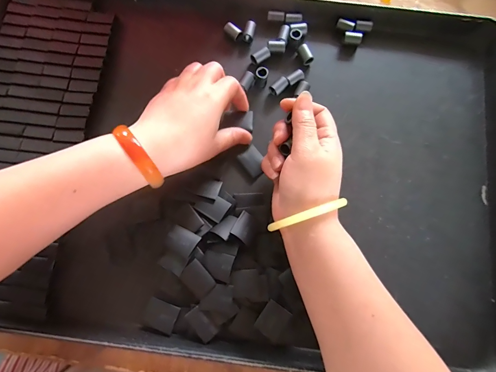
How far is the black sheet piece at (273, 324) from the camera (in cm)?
28.7
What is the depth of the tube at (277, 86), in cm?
34.0
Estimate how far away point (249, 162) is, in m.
0.32
